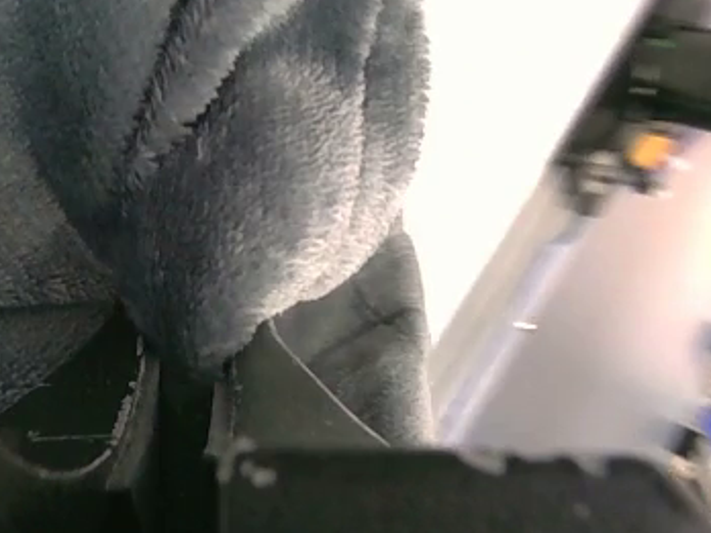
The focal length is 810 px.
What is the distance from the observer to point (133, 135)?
0.395 feet

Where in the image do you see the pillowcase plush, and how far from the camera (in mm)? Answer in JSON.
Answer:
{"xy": [264, 166], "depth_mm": 117}

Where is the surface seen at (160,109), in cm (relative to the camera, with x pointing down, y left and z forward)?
(-2.4, 3.0, 11.9)

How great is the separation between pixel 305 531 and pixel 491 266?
1.446 ft

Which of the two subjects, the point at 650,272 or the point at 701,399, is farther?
the point at 701,399

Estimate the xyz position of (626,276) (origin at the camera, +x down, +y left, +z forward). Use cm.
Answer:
(0.6, -19.9, 63.2)

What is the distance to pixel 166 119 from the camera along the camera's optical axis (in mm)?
120

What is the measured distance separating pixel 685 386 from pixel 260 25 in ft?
2.71

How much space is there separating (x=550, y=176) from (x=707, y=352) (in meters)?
0.49

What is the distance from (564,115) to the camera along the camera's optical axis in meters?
0.47

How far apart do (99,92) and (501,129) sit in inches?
13.02

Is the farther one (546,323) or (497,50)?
(546,323)

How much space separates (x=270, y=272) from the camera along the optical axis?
0.11 m

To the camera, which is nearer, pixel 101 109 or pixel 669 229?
pixel 101 109

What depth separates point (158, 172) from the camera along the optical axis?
4.75 inches

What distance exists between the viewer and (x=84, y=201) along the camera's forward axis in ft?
0.40

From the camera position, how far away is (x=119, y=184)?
4.78 inches

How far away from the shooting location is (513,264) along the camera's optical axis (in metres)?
0.49
